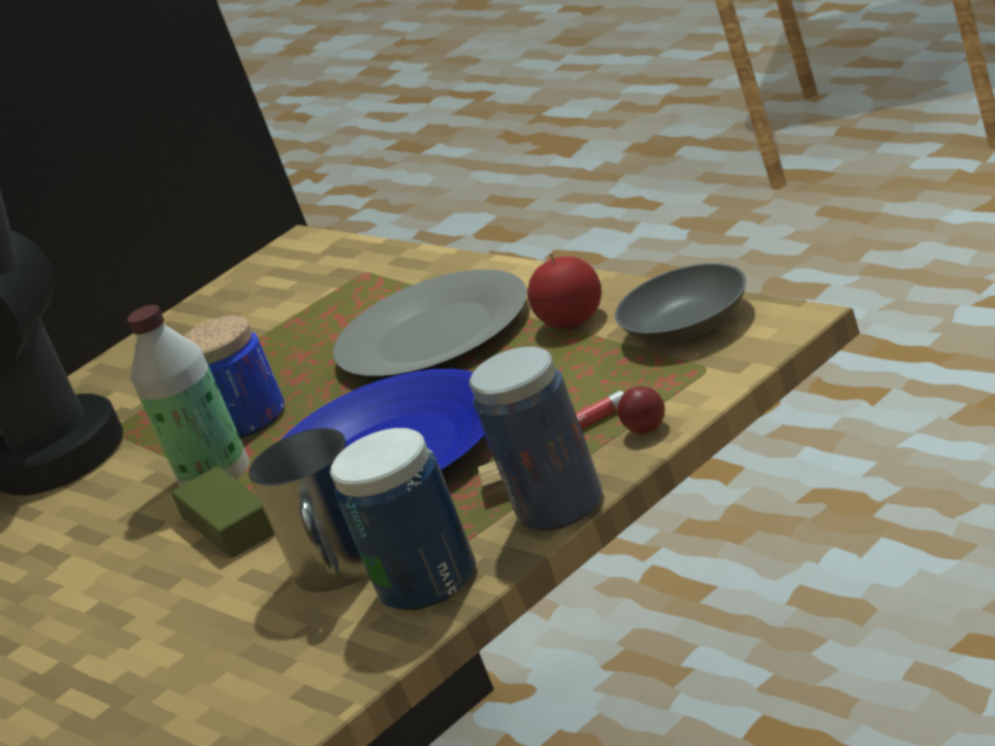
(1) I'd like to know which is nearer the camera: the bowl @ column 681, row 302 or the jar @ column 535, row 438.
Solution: In the comparison between the bowl @ column 681, row 302 and the jar @ column 535, row 438, the closer to the camera is the jar.
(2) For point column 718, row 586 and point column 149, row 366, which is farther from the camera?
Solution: Given point column 718, row 586 and point column 149, row 366, the farther one from the lens is point column 718, row 586.
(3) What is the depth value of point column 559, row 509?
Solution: Point column 559, row 509 appears at a camera distance of 181 cm.
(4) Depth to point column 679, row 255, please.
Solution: Seen from the camera, point column 679, row 255 lies at a depth of 386 cm.
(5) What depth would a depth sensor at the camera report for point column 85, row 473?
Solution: The camera is separated from point column 85, row 473 by 220 cm.
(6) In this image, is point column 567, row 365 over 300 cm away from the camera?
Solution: No.
